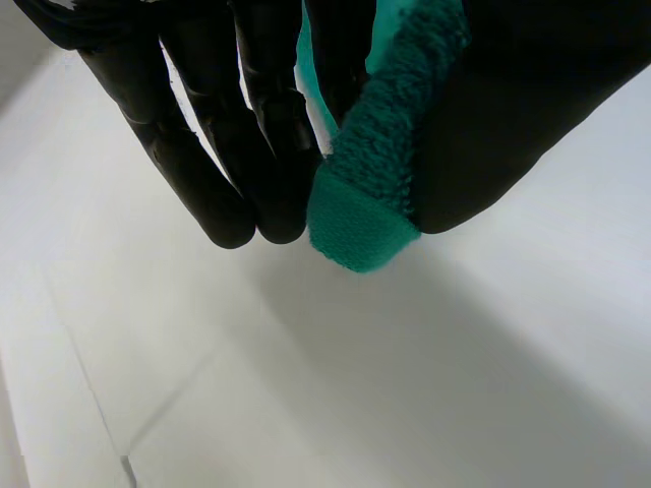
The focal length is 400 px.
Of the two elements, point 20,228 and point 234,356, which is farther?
point 20,228

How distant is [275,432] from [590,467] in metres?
0.14

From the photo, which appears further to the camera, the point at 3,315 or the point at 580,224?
the point at 3,315

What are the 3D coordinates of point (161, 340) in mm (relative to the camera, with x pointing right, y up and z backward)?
(-112, -63, -268)

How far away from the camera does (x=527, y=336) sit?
0.573 feet

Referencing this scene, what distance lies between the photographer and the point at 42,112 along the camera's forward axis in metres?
0.49

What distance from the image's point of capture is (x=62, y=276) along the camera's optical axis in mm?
344

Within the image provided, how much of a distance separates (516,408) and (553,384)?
0.73 inches

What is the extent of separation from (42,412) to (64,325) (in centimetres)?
6.3

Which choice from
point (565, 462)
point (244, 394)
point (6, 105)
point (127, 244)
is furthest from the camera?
point (6, 105)

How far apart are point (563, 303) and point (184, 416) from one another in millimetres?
215

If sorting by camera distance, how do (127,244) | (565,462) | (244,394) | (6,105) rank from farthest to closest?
(6,105)
(127,244)
(244,394)
(565,462)

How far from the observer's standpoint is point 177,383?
25.1cm

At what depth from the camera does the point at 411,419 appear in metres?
0.19

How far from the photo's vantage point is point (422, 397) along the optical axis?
187 millimetres

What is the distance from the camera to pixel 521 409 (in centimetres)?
16.9

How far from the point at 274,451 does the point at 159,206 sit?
21.0 cm

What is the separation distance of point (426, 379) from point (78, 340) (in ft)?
0.86

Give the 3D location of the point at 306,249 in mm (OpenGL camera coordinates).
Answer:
(-12, -1, -236)

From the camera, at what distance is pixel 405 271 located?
0.676 feet

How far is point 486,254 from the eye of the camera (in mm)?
190

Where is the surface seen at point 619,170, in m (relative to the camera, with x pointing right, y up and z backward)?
(0.128, 0.034, -0.173)

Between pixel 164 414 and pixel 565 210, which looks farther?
pixel 164 414
